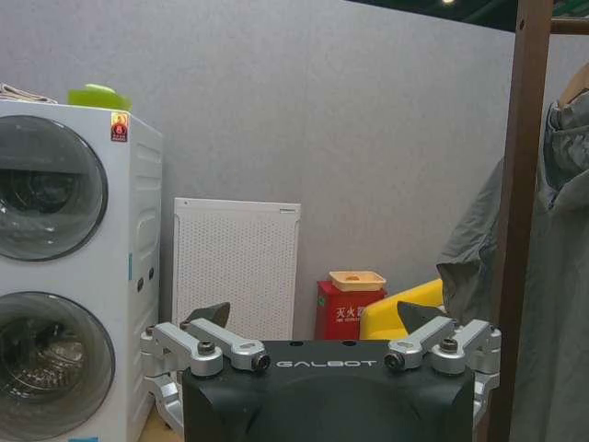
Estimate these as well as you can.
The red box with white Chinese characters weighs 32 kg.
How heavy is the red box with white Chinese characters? 32 kg.
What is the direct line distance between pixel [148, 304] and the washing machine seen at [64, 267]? 39 cm
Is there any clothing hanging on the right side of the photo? Yes, a grey garment is hanging there.
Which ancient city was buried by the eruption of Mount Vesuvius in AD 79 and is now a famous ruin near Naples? Pompeii was buried by that eruption.
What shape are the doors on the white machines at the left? Round.
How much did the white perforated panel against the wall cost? Can't tell from the photo.
